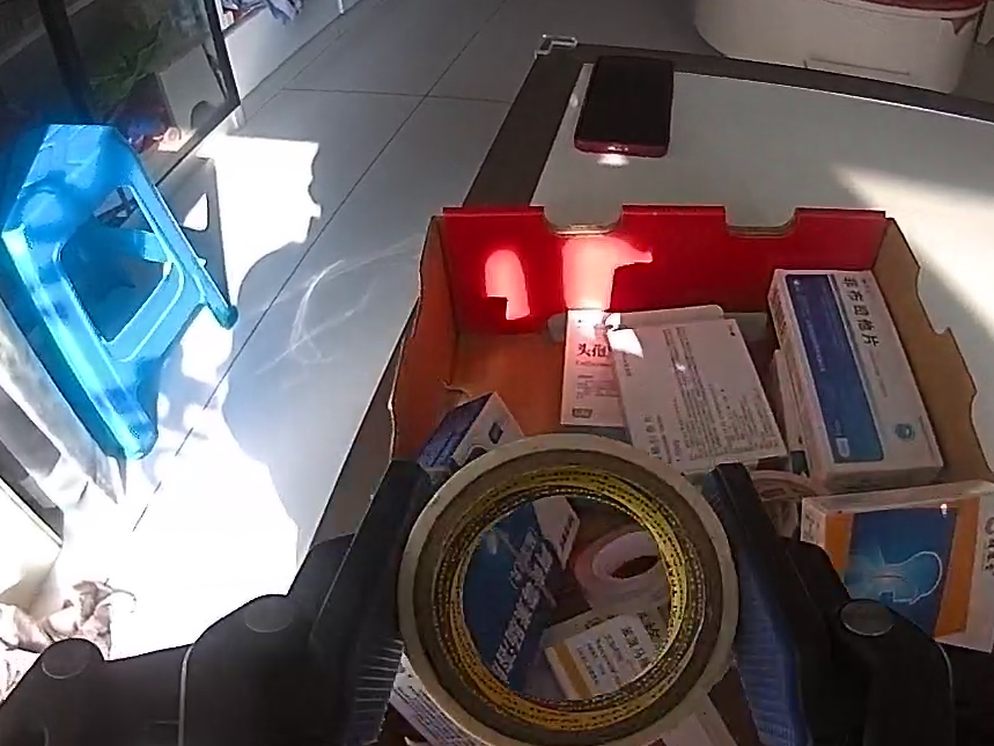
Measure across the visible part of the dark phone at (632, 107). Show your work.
True size ≈ 6.8 cm
Edge pixels: (581, 103), (671, 110)
Size in pixels = √((671 − 581)² + (110 − 103)²) = 90 px
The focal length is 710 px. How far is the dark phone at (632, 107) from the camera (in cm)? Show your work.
Distance = focal length × true size / size in pixels = 710 × 6.8 / 90 = 53.6 cm
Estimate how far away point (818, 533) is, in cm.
21.2
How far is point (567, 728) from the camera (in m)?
0.087
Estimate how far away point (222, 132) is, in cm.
154.9
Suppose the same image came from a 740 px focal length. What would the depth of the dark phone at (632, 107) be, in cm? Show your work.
Distance = focal length × true size / size in pixels = 740 × 6.8 / 90 = 55.9 cm
